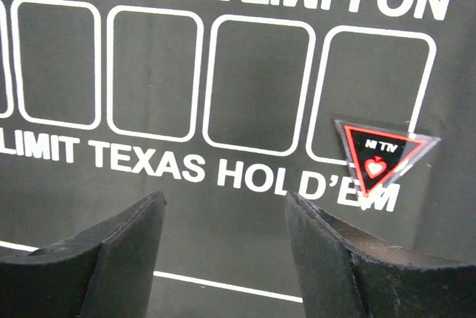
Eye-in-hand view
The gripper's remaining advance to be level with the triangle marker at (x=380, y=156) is 6.4 centimeters.
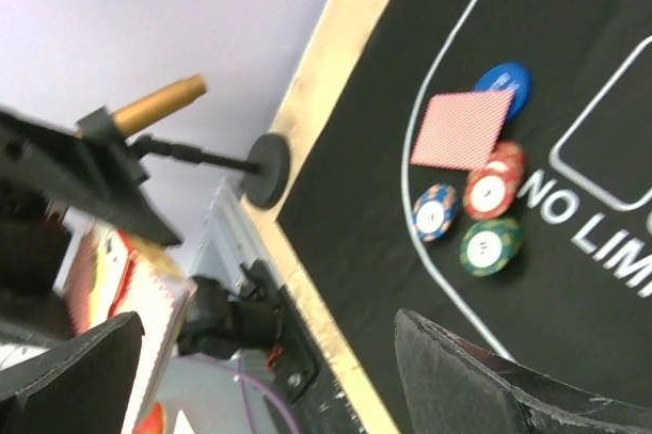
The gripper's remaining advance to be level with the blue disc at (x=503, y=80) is 27.1 centimeters.
